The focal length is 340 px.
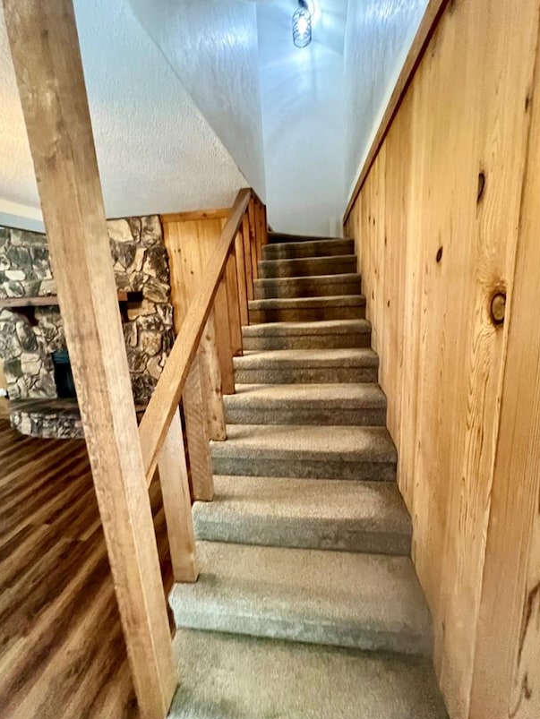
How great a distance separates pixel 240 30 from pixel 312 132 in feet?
6.77

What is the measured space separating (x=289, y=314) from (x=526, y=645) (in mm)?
2128

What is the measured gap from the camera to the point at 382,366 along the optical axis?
5.79ft

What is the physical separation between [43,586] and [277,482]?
54.3 inches

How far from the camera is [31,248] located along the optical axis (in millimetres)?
4005

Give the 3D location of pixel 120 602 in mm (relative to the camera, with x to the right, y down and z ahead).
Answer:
(-391, 635, 907)

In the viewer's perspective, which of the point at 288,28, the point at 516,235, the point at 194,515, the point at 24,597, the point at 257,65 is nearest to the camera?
the point at 516,235

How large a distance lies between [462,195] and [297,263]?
213 cm

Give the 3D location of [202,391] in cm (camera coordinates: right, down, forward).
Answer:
(-28, 14, 145)

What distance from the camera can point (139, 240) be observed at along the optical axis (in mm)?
3531

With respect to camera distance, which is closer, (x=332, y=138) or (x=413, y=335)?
(x=413, y=335)

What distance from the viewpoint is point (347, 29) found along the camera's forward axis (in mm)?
3153

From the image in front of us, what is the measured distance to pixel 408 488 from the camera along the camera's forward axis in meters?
1.30

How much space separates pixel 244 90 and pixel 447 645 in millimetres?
3347

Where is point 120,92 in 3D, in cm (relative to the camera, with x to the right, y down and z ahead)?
(-62, -112, 141)

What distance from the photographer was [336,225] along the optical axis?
430 cm

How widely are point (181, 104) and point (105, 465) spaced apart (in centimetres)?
153

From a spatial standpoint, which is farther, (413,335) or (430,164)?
(413,335)

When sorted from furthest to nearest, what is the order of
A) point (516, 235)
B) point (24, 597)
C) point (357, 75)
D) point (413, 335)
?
1. point (357, 75)
2. point (24, 597)
3. point (413, 335)
4. point (516, 235)

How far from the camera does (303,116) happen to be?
4133 mm

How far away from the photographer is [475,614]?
75cm

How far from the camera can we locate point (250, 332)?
2.29 metres

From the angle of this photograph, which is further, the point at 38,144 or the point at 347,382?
the point at 347,382
